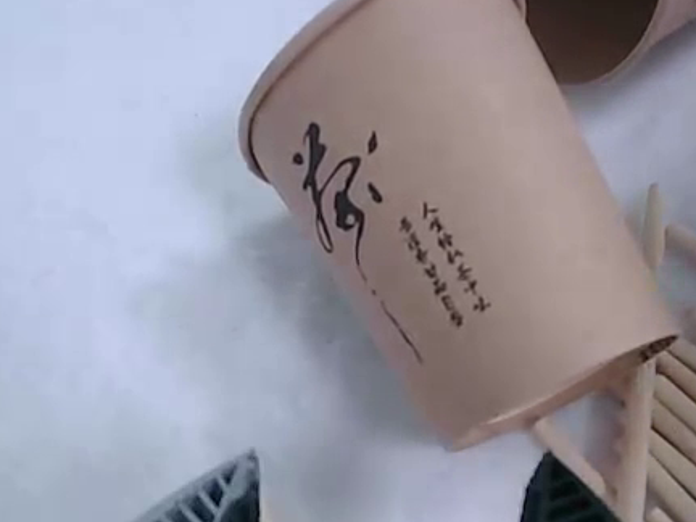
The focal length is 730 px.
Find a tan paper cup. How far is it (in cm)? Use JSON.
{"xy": [411, 129], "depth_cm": 12.8}
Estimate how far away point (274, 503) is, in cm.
16.1
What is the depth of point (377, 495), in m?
0.160
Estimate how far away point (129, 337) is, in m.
0.181
